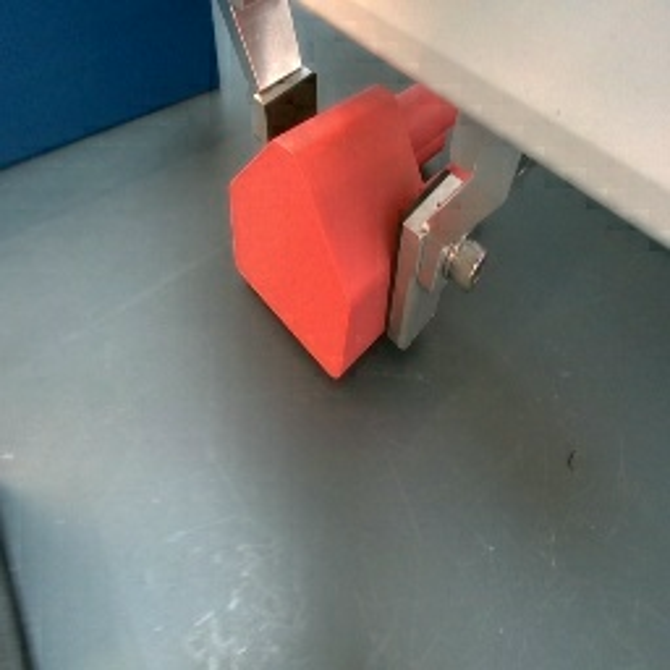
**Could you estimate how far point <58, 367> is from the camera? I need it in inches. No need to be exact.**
The depth is 5 in.

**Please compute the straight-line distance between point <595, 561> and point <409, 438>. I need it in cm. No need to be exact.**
That's roughly 6 cm.

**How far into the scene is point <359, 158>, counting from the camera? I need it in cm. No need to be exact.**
Depth: 11 cm.

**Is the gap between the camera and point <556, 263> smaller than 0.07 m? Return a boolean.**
False

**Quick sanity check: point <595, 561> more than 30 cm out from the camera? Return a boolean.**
False

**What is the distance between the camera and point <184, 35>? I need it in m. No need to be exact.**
Close to 0.18 m.

